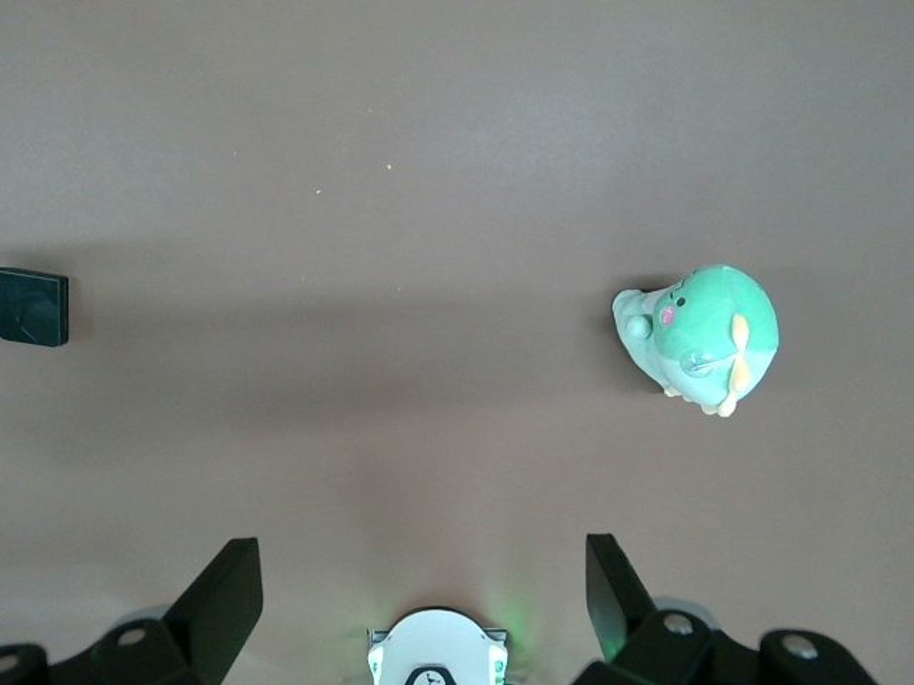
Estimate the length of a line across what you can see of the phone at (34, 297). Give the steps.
Real size ≈ 8.5 cm
Edge pixels: (34, 271), (34, 344)
Size in pixels = 344 - 271 = 73 px
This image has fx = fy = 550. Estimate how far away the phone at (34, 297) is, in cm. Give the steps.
Distance from the camera = focal length × real size / size in pixels = 550 × 8.5 / 73 = 64.0 cm
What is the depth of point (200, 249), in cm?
62.4
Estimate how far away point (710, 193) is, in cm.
59.7
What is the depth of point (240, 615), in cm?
13.6
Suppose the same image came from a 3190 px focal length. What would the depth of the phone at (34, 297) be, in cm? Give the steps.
Distance from the camera = focal length × real size / size in pixels = 3190 × 8.5 / 73 = 371.4 cm
